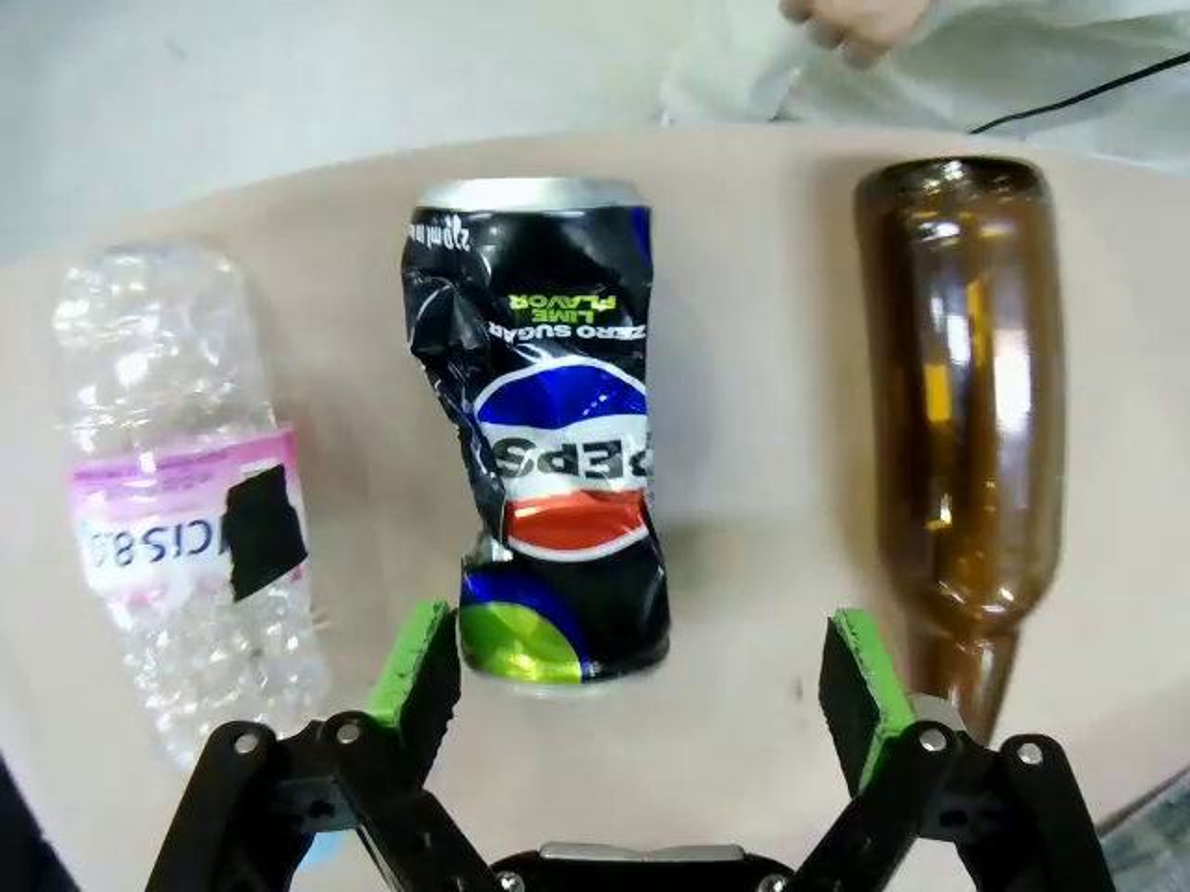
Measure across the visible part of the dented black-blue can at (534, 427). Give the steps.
Real span ≈ 10.2 cm
Edge pixels: (522, 178), (548, 687)
Span in the image = √((548 − 522)² + (687 − 178)²) = 510 px
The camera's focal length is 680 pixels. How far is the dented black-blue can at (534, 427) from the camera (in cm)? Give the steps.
Depth = focal length × real span / span in the image = 680 × 10.2 / 510 = 13.6 cm
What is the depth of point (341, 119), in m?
0.850
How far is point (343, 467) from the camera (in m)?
0.171
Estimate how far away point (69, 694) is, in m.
0.178
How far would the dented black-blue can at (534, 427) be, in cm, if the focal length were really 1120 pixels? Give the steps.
Depth = focal length × real span / span in the image = 1120 × 10.2 / 510 = 22.4 cm
